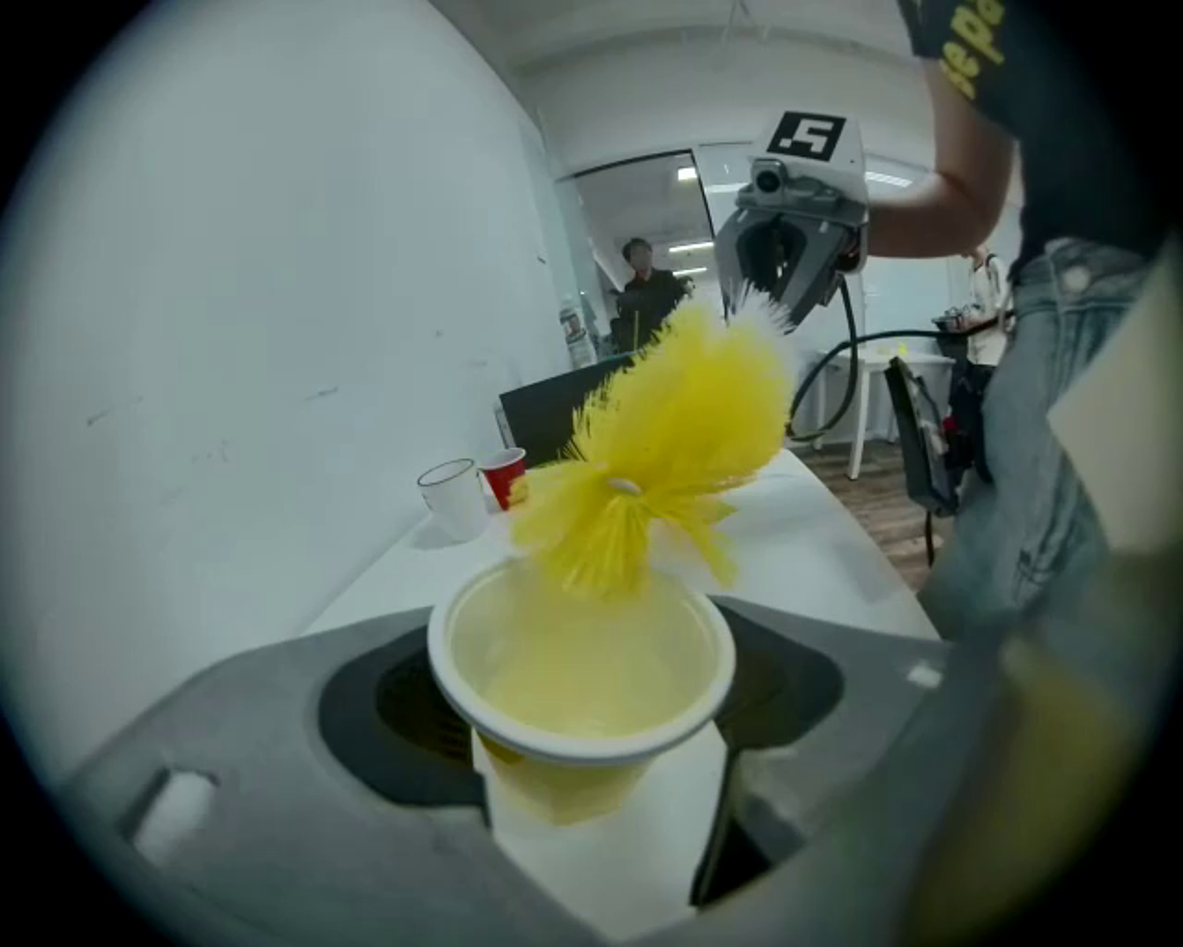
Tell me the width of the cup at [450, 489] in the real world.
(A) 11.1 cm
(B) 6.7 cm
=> B
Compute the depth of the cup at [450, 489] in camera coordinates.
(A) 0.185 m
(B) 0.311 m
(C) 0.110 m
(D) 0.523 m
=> B
